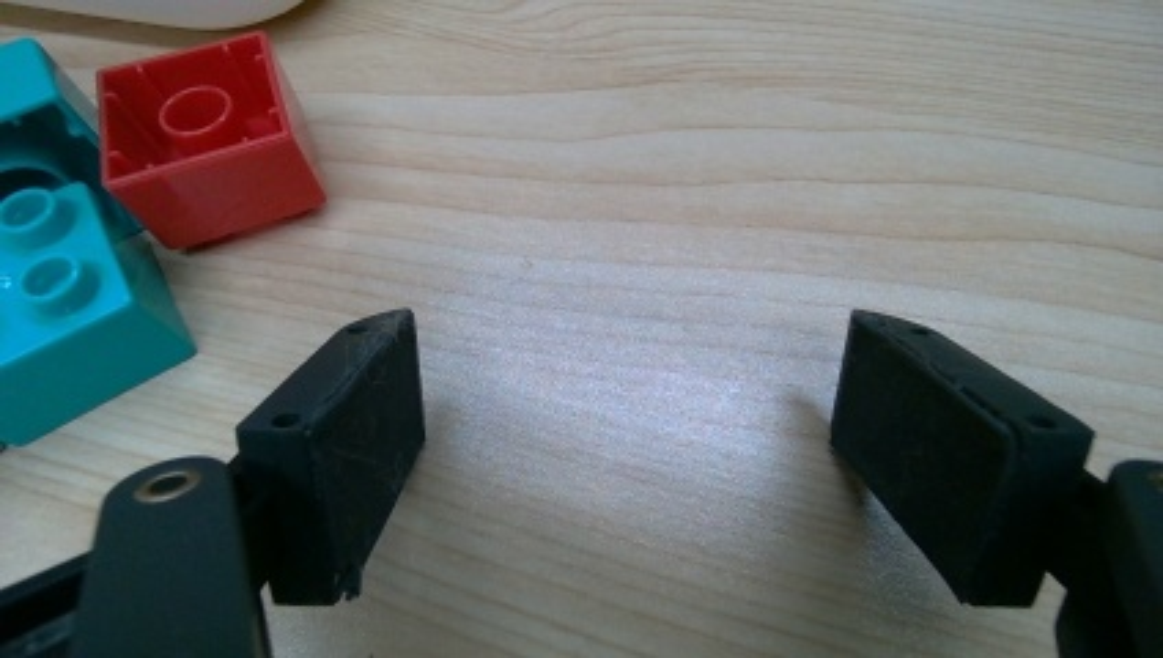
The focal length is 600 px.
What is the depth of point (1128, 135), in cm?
13.8
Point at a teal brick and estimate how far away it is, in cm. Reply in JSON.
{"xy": [69, 311], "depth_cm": 9.1}
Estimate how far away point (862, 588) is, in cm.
9.2
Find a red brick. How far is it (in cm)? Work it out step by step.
Position in the image: (207, 135)
Opposite edges: (176, 54), (227, 236)
Size in the image = √((227 - 176)² + (236 - 54)²) = 189 px
Real size ≈ 3.6 cm
Distance from the camera = focal length × real size / size in the image = 600 × 3.6 / 189 = 11.4 cm
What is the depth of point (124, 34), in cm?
15.3
